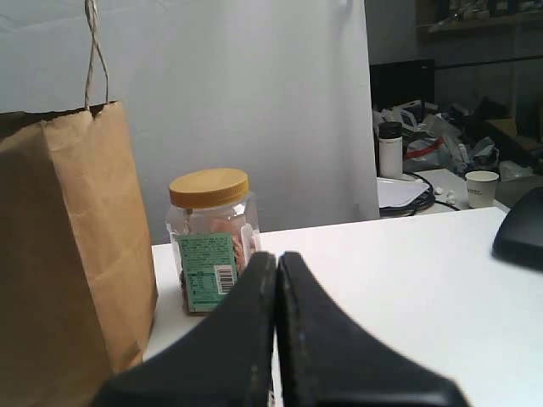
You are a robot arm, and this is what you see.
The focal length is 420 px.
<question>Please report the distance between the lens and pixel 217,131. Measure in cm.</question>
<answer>89.0 centimetres</answer>
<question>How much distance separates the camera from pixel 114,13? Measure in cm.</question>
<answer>82.6 centimetres</answer>
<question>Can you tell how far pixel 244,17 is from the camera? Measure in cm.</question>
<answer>81.5 centimetres</answer>
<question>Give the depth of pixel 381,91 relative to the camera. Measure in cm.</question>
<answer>348.1 centimetres</answer>
